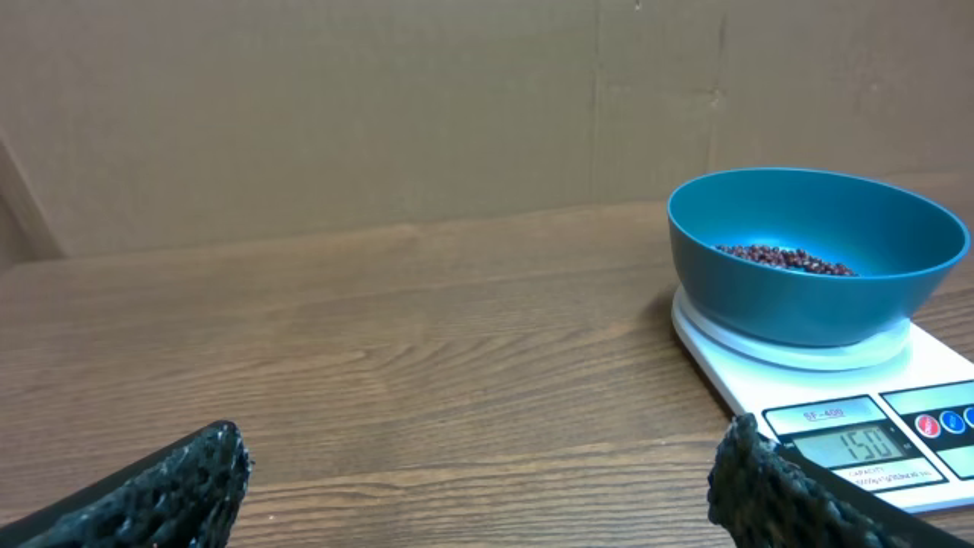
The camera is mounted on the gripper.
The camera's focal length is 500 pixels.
Prompt: how far is the hand from the bowl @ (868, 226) at the finger tips
Response: 386 mm

Prompt: How far ahead along the tool axis is the scale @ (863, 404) from the TCP?
Response: 153 mm

Prompt: Is the scale left or right of the robot hand?
Response: Right

